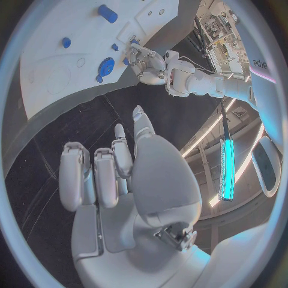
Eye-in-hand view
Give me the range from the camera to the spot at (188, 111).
Close to 109.7 cm.
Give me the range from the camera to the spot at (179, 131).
Close to 120.3 cm.
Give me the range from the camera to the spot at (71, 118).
Close to 53.7 cm.
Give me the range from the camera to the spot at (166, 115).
Close to 109.2 cm.
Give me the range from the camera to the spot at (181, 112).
Close to 109.1 cm.
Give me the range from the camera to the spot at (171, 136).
Close to 122.2 cm.
